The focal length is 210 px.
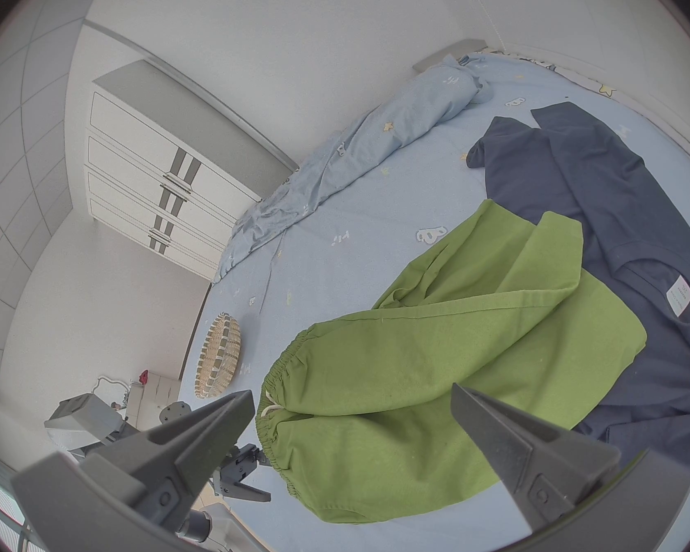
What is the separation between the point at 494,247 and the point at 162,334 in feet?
11.195

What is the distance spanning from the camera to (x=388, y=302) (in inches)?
11.58

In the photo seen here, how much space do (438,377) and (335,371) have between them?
0.490 ft

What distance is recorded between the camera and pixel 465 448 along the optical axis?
6.08 inches

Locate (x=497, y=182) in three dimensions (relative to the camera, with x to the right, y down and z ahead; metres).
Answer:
(0.237, -0.149, 0.274)

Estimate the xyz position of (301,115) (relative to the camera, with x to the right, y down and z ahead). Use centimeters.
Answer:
(-30.8, -114.9, 130.1)

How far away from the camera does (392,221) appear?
408mm

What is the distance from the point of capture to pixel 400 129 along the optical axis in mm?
495

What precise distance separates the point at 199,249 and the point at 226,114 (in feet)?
3.988

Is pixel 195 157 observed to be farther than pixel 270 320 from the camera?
Yes

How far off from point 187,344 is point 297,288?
127.05 inches

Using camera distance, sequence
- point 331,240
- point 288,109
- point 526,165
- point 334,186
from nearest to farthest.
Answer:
1. point 526,165
2. point 331,240
3. point 334,186
4. point 288,109

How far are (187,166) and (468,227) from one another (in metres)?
1.597

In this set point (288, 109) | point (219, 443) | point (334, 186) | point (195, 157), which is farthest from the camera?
point (288, 109)

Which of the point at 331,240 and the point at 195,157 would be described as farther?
the point at 195,157

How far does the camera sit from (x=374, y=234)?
0.426 meters

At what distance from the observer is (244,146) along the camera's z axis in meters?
1.353

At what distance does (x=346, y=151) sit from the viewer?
2.039 ft

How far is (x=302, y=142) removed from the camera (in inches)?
58.48

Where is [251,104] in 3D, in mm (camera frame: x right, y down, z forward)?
(-671, -1241, 1219)

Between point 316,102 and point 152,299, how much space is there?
9.195ft

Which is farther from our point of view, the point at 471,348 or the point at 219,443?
the point at 471,348

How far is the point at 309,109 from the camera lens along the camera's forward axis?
1.266 m
